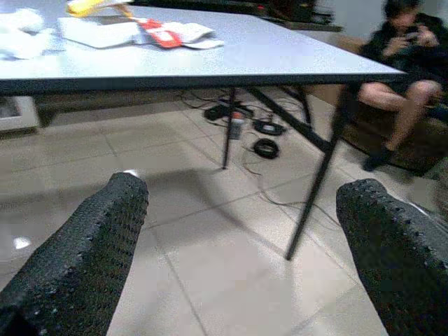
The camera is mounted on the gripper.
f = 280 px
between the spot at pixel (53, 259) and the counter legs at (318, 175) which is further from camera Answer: counter legs at (318, 175)
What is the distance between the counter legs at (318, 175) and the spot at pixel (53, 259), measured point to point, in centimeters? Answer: 81.4
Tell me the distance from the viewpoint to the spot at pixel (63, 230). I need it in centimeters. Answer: 6.7
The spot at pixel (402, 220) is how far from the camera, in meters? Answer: 0.070
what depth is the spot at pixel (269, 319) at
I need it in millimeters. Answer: 836
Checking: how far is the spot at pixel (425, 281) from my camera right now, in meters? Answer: 0.060
